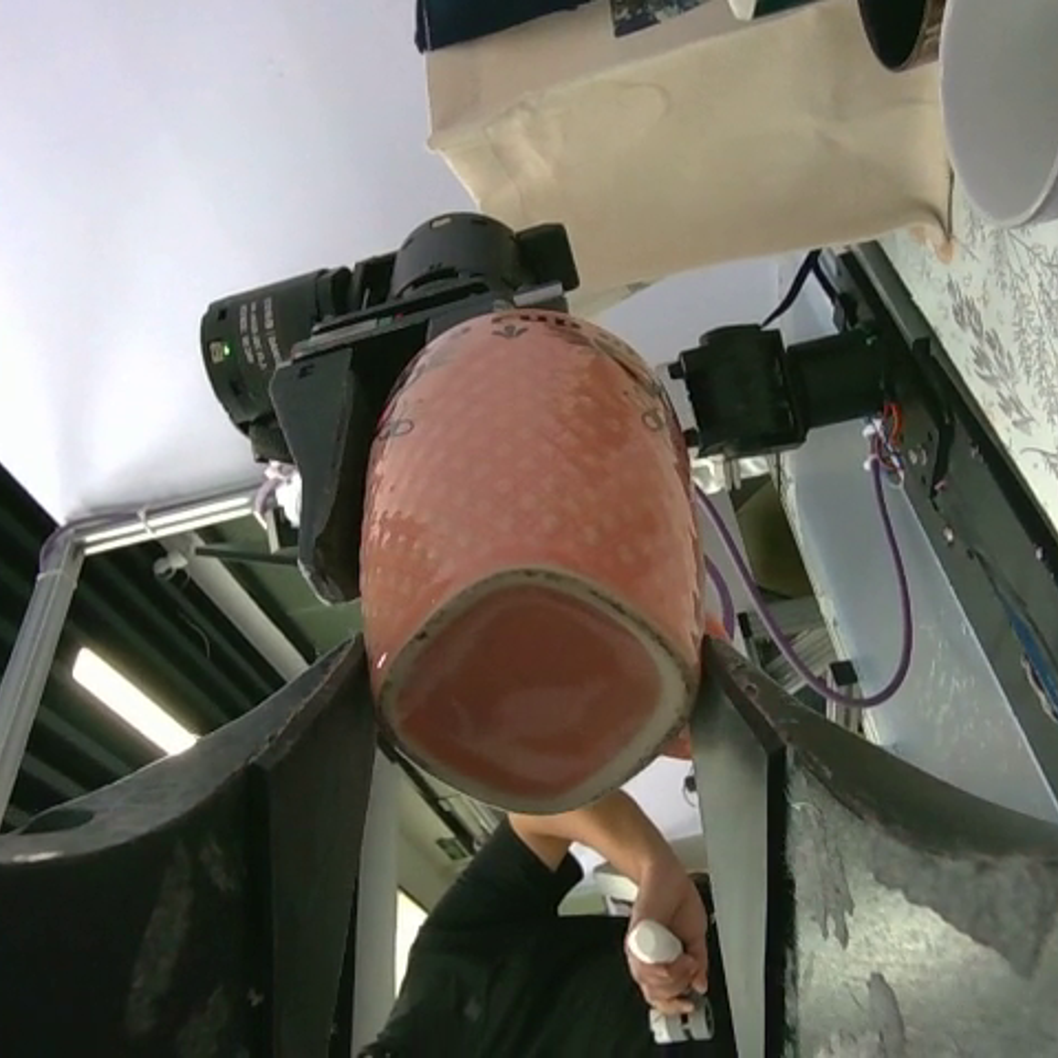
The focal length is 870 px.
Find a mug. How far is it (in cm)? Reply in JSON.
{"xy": [527, 545], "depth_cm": 12.1}
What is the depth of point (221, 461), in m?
0.992
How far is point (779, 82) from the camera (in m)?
0.427
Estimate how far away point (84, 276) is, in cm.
81.6
